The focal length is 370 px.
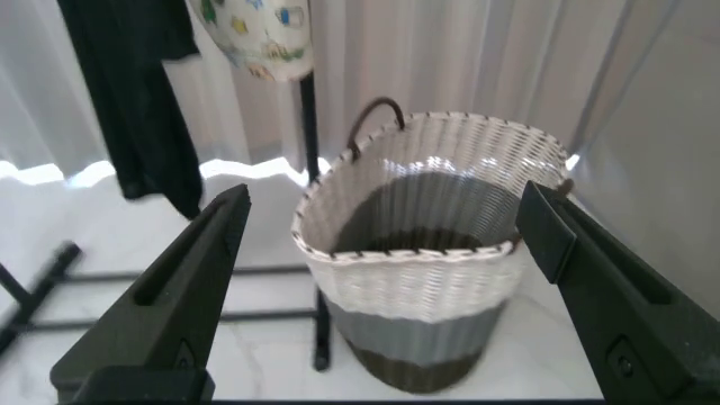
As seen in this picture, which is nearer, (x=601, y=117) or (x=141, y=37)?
(x=141, y=37)

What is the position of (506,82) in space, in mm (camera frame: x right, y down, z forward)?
(531, -433, 1300)

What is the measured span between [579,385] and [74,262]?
133.1 cm

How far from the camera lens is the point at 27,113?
1.175 meters

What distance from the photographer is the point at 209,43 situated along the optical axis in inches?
44.17

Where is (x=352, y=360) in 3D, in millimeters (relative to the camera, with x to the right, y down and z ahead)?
(-14, 351, 808)

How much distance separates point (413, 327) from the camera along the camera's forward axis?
551 millimetres

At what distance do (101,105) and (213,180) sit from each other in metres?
0.720

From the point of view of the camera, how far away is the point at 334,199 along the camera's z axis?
0.622 meters

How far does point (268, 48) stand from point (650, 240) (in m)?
1.209

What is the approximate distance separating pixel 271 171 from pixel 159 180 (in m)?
0.735

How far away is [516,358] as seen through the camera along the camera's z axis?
833 mm

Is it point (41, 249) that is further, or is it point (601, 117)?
point (601, 117)

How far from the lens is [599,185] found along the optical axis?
4.249 feet

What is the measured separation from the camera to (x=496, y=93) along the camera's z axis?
1.326 meters

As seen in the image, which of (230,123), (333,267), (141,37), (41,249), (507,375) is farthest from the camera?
(230,123)

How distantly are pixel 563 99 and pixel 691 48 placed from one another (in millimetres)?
394

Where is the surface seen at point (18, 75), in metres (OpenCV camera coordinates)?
(-1.052, -0.393, 1.104)

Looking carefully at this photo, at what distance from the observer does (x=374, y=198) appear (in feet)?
2.556

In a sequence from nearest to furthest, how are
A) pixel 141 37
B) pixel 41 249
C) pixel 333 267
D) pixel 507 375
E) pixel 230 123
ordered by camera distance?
1. pixel 141 37
2. pixel 333 267
3. pixel 507 375
4. pixel 41 249
5. pixel 230 123

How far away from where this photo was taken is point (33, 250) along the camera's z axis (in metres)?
1.028

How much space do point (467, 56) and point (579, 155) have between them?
1.993 ft

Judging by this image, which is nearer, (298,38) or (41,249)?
(298,38)
